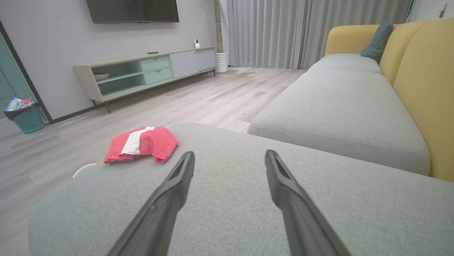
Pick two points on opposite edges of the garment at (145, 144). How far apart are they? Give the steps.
True size: about 17.6 cm
Opposite edges: (110, 145), (177, 144)
Size in the image = sqrt((177 - 110)^2 + (145 - 144)^2) = 67 px
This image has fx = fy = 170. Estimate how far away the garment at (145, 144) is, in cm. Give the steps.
Depth = focal length * true size / size in the image = 170 * 17.6 / 67 = 44.7 cm
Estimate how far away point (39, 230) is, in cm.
30.6
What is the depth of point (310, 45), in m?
3.181
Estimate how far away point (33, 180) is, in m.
1.004
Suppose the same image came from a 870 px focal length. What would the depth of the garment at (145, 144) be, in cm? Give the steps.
Depth = focal length * true size / size in the image = 870 * 17.6 / 67 = 228.5 cm
